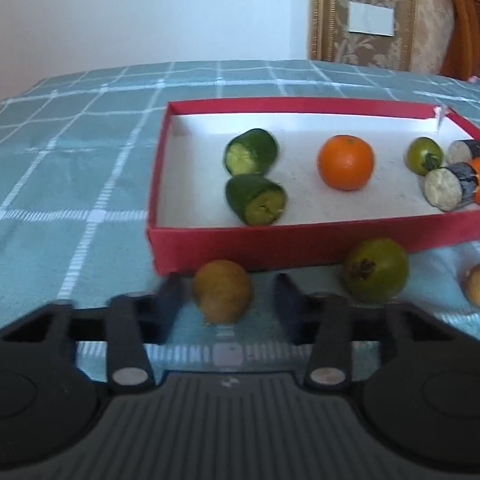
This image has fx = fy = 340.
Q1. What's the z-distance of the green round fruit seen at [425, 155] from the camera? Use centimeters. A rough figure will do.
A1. about 24 centimetres

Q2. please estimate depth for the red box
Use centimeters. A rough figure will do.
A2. about 16 centimetres

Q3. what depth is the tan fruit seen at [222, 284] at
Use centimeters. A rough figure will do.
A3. about 14 centimetres

